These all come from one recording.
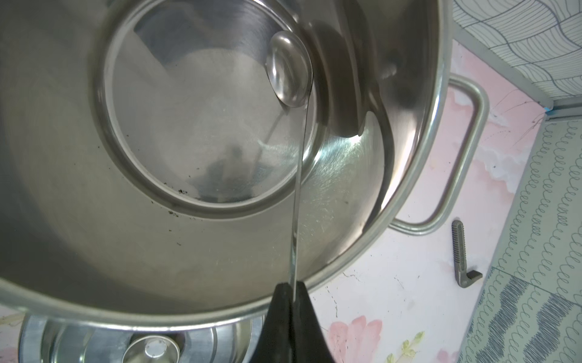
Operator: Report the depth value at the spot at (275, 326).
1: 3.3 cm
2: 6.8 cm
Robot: 2
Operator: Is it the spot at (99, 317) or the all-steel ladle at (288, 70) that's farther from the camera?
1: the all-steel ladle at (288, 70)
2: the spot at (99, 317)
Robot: 1
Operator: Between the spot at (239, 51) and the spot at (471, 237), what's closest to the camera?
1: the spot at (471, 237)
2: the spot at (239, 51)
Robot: 2
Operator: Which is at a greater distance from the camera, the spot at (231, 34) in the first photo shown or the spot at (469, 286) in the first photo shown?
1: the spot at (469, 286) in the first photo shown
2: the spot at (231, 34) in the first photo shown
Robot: 1
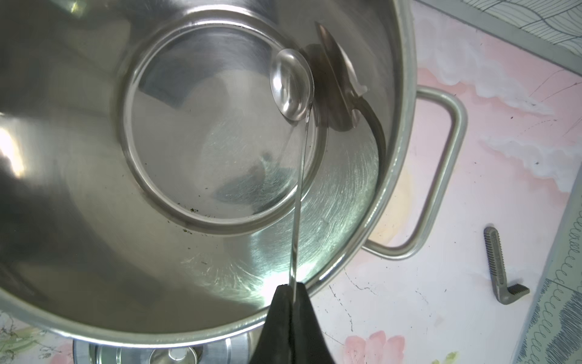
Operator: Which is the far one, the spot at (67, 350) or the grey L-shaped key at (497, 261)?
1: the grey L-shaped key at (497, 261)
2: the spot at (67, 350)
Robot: 1
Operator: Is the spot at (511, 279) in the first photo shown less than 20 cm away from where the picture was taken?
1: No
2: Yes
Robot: 1
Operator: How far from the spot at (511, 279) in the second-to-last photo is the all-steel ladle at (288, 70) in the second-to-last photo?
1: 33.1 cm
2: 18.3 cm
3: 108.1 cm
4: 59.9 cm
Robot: 4
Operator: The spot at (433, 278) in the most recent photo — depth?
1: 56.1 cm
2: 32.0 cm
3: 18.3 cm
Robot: 2
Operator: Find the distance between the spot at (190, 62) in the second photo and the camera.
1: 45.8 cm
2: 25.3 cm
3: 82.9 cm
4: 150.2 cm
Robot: 2
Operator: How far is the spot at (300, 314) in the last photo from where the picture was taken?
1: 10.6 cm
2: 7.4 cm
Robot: 2
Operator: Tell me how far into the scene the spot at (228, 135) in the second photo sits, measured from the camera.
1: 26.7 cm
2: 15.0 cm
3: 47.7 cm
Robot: 1
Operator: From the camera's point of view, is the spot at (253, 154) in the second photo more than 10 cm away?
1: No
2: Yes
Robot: 2
